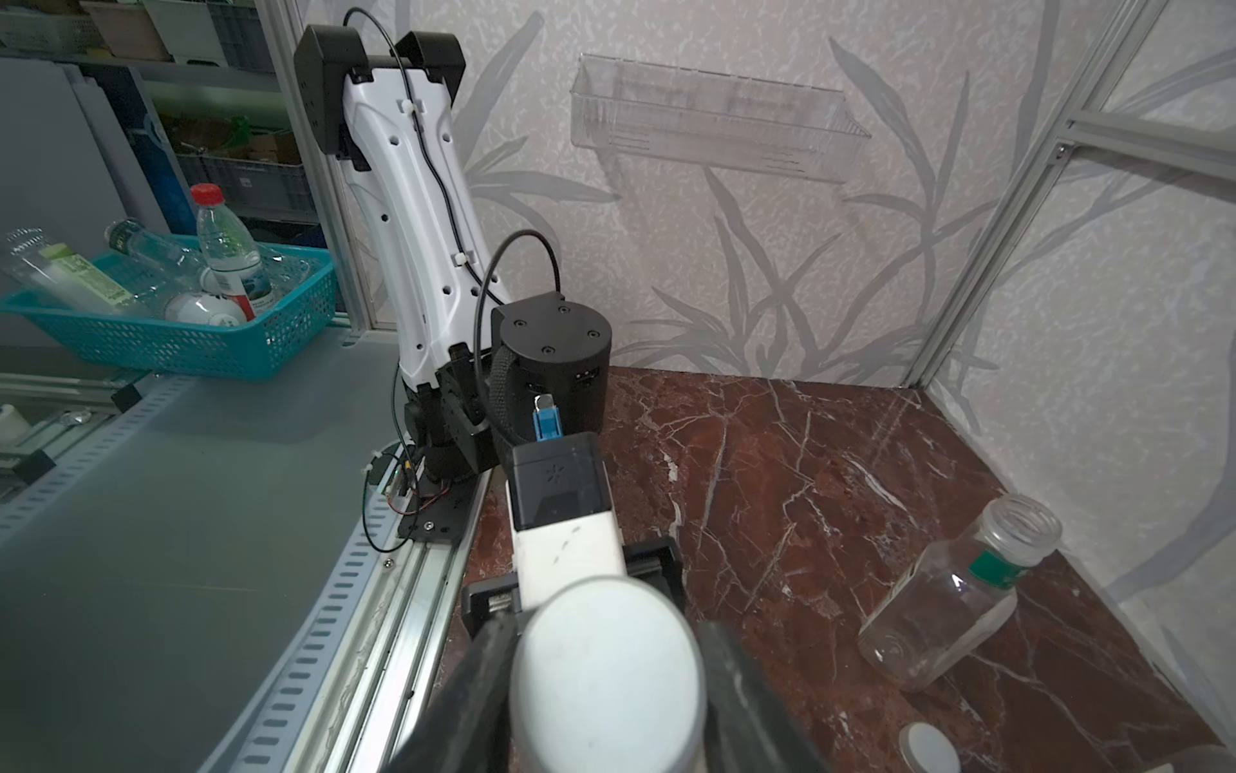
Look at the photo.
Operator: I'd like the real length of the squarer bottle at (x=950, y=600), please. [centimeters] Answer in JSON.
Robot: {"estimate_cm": 19.8}
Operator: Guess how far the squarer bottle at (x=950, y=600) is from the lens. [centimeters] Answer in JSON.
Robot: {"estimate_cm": 33.8}
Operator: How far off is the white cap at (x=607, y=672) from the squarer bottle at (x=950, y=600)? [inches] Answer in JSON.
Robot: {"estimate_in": 15.2}
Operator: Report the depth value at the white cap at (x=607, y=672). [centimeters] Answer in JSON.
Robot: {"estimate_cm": 8.1}
